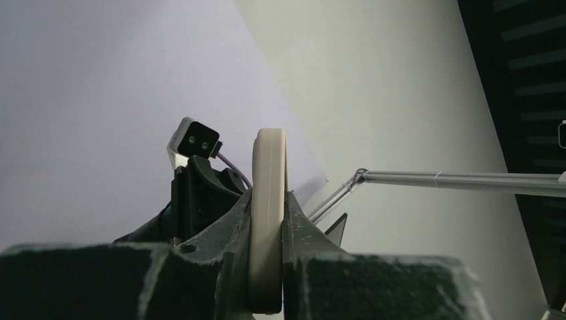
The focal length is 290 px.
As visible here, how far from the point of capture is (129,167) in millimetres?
744

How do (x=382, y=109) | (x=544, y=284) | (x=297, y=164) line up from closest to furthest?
(x=297, y=164) → (x=382, y=109) → (x=544, y=284)

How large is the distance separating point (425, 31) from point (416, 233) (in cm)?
95.5

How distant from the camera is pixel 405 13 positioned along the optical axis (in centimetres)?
129.6

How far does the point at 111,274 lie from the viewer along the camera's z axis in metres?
0.033

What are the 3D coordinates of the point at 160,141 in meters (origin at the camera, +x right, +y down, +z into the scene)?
(-0.332, -0.049, 0.780)

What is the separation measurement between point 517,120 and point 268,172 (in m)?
2.166

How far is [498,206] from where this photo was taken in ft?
5.588

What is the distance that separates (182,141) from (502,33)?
6.321ft

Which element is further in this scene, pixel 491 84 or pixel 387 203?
pixel 491 84

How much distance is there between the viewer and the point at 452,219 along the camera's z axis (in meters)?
1.487

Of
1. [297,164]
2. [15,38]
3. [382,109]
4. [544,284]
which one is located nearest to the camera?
[15,38]

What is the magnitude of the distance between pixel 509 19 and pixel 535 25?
0.376 feet

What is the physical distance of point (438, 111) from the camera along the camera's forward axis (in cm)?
142.9

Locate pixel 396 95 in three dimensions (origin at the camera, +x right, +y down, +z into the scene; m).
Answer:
(0.501, -0.284, 1.278)

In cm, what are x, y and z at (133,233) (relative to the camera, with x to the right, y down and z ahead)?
(-17.7, 8.6, 33.9)

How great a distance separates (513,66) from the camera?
161.0 cm

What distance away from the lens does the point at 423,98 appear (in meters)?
1.370

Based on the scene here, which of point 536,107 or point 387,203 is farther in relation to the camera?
point 536,107

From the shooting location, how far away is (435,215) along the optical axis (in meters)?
1.417

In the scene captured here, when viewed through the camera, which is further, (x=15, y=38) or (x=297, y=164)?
(x=297, y=164)

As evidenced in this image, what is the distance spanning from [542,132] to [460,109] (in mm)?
610

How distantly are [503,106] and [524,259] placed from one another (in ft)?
3.408
